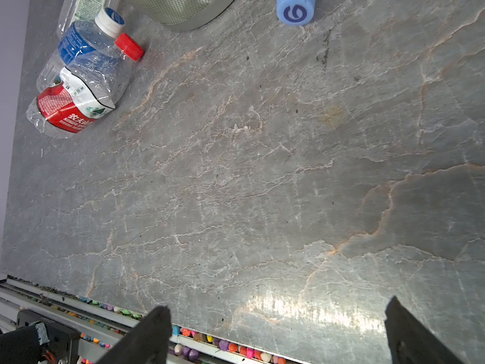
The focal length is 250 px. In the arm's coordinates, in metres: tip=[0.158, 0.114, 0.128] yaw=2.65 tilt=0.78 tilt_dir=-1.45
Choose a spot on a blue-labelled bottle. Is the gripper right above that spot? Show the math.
Blue-labelled bottle: at (295, 7)
Spot straight below the gripper: (351, 264)
Gap right in the picture ≈ -0.026 m
Gap up in the picture ≈ 0.191 m
Picture right, in the arm's axes = (cos(yaw), sin(yaw)) = (cos(2.65), sin(2.65)) = (-0.882, 0.472)
Picture up, in the arm's axes = (-sin(yaw), cos(yaw)) = (-0.472, -0.882)
Move = gap right × picture right + gap up × picture up = -0.026 × (-0.882, 0.472) + 0.191 × (-0.472, -0.882) = (-0.067, -0.181) m
New position = tip + move = (0.158, 0.114) + (-0.067, -0.181) = (0.091, -0.067) m
Distance to move = √((-0.067)² + (-0.181)²) = 0.193 m
Lined up (within 0.02 m)? 0.193 ≥ 0.02, so no
